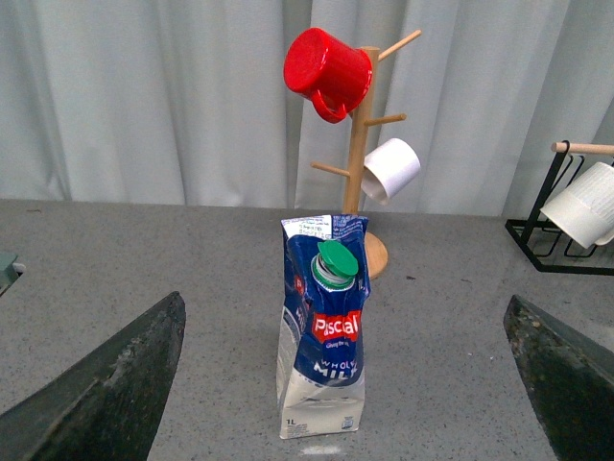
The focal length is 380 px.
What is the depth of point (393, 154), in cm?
50.5
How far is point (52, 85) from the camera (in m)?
0.57
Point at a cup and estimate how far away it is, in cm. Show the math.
Pixel: (327, 71)
Endpoints: (286, 55), (364, 95)
Apparent size = √((364 - 286)² + (95 - 55)²) = 88 px
Actual size ≈ 9.4 cm
Depth = focal length · actual size / apparent size = 380 · 9.4 / 88 = 40.6 cm
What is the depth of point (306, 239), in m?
0.27
